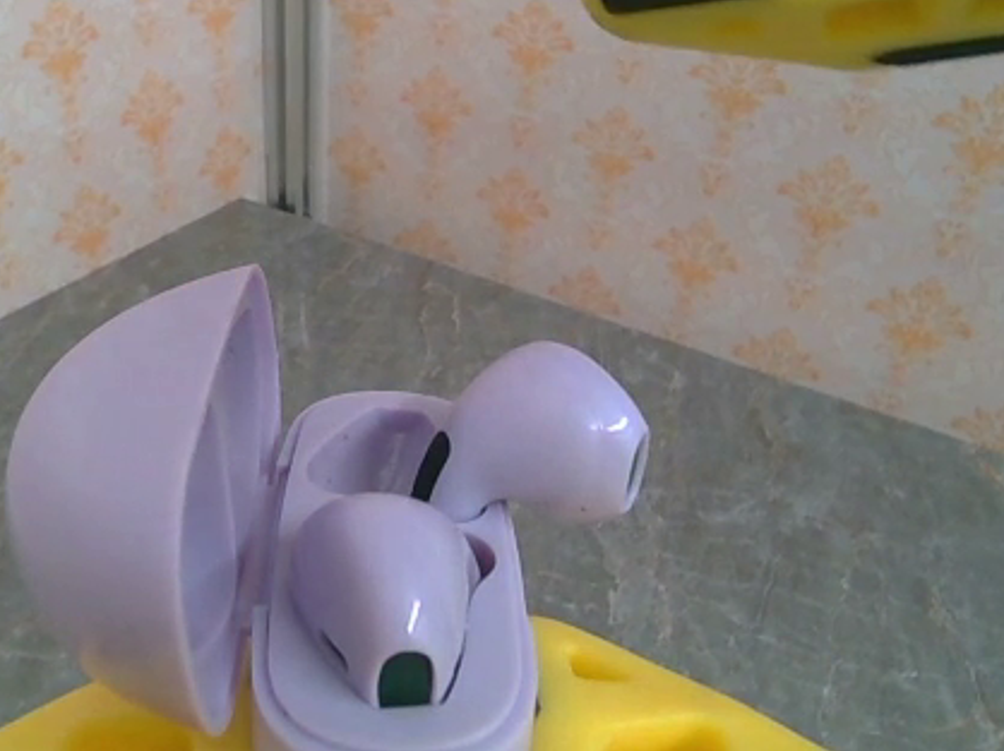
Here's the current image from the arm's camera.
Query: If an outpainting tool extended the scene outward past the lilac earbud at pixel (546, 435), away from the lid, which border would grow, left or right?
Result: right
Query: If a line-scan sensor read this frame column by column starting from the left edge, which would it capture first, the lid or the lilac earbud at pixel (546, 435)?
Result: the lid
